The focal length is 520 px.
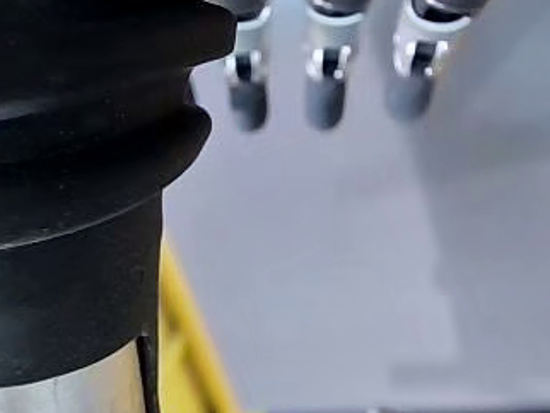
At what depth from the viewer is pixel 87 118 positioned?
0.061 meters

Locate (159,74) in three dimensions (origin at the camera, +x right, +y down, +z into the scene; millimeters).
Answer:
(-14, -17, 63)

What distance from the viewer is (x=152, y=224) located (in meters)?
0.086

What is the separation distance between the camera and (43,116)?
2.26 inches

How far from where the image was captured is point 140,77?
0.060 m

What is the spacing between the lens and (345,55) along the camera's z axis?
173 mm

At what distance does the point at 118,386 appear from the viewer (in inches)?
3.62

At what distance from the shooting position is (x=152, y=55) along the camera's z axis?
6.0cm

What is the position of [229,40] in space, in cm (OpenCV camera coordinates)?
(-0.7, -2.5, 7.5)

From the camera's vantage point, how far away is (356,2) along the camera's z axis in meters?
0.135

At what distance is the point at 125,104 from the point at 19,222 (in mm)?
19

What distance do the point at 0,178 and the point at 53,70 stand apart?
1.4 centimetres

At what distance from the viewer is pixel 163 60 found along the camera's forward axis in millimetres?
61

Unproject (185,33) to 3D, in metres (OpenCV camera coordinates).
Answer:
(-0.011, -0.022, 0.063)
